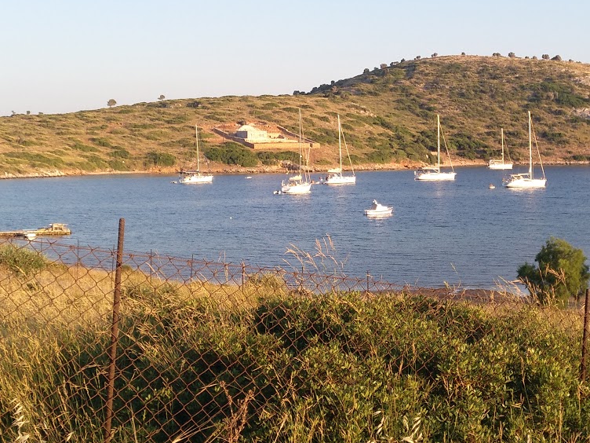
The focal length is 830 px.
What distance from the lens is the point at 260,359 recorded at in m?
5.84

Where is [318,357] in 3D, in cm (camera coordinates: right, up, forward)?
(16, -90, 558)

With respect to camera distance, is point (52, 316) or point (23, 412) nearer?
point (23, 412)

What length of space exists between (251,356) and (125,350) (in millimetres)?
1020

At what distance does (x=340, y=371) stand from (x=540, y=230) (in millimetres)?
60106

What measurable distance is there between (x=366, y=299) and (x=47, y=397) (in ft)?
8.19

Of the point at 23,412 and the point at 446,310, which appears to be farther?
the point at 446,310

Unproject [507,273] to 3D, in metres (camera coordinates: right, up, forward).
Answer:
(11.11, -2.76, 42.77)

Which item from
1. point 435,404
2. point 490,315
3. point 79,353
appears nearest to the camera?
point 435,404

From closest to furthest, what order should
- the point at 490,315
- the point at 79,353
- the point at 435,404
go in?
1. the point at 435,404
2. the point at 79,353
3. the point at 490,315

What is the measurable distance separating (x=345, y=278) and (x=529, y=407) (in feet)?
5.77

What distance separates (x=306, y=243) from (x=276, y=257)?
9.93 meters

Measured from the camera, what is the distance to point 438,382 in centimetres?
567

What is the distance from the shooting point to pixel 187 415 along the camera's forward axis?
574 cm

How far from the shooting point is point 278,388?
5454 millimetres

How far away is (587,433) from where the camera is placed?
5.15 m

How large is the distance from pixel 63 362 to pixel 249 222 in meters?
63.0

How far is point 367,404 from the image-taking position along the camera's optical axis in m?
5.03

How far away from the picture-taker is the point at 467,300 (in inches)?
311

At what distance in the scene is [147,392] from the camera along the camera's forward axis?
5.88m

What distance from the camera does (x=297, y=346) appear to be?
20.4ft

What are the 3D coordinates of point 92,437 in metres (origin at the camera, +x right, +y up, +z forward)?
(-1.25, -1.35, 5.47)
